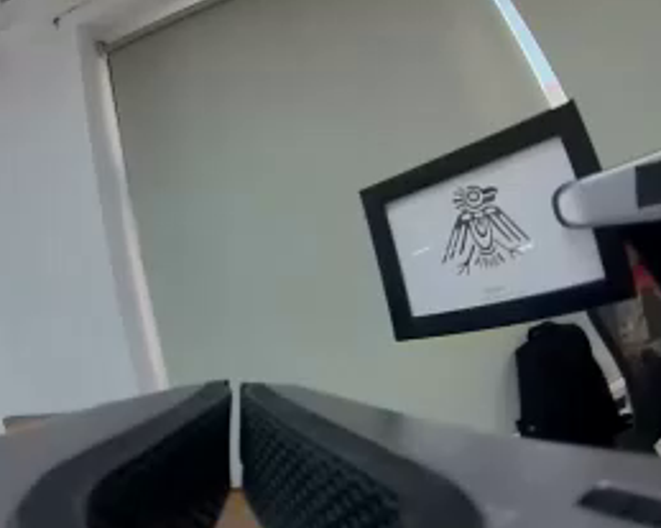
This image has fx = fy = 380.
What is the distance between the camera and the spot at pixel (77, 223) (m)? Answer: Around 1.241 metres
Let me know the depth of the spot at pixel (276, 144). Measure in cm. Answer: Around 145.1 centimetres
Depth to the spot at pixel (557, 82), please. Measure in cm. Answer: Around 144.5 centimetres
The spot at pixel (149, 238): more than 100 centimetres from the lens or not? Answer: Yes
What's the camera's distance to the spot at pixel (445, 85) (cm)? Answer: Around 144.8 centimetres
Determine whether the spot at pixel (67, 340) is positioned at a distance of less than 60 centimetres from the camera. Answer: No
